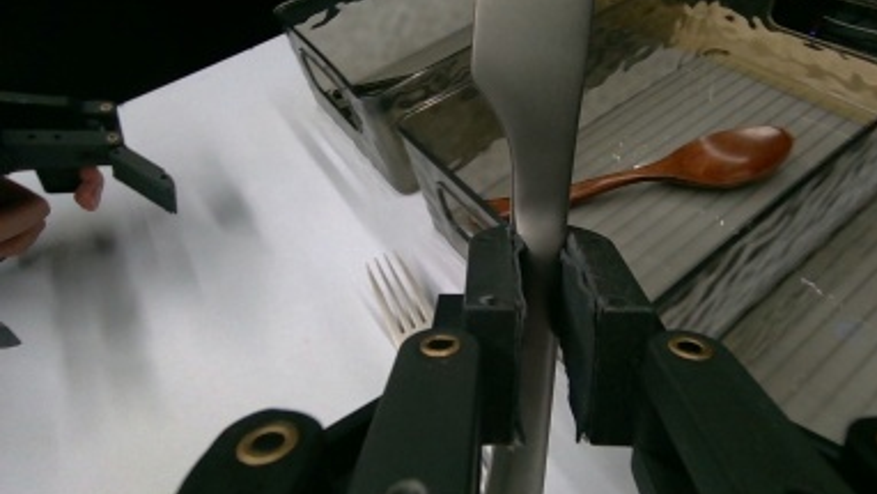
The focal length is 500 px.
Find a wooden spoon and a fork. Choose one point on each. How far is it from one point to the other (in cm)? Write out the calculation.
Wooden spoon: pixel (731, 157), depth ≈ 26.8 cm
Fork: pixel (402, 297), depth ≈ 26.7 cm
Difference across the image ≈ 19.2 cm
Depth difference = 26.8 - 26.7 = 0.1 cm
Distance = √(difference across the image² + depth difference²) = √(19.2² + 0.1²) = 19.2 cm
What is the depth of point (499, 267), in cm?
8.2
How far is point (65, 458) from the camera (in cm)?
23.8
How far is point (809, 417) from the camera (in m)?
0.198
